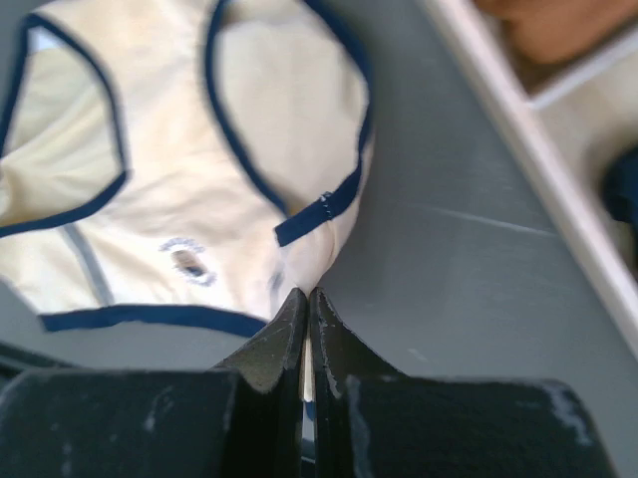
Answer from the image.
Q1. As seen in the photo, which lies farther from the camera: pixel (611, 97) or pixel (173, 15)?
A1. pixel (173, 15)

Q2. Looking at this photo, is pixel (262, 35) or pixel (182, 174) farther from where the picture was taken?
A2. pixel (182, 174)

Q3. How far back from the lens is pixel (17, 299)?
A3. 30.4 cm

